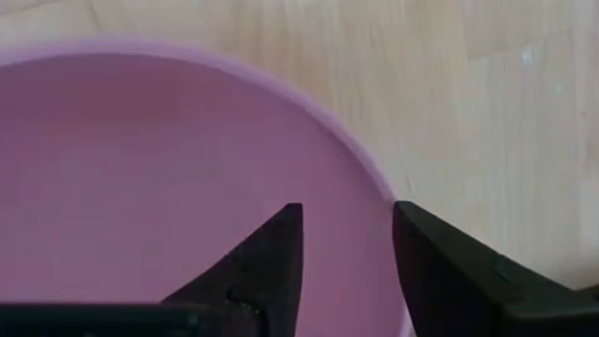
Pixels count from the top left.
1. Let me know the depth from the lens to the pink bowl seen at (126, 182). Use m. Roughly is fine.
around 0.16 m
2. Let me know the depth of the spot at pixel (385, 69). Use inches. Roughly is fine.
around 6 in
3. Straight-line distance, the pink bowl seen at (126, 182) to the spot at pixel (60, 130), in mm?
around 29 mm
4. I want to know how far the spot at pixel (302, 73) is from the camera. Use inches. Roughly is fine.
around 6 in
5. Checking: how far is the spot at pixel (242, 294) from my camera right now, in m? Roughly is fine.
around 0.06 m
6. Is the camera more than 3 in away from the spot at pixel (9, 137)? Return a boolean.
true
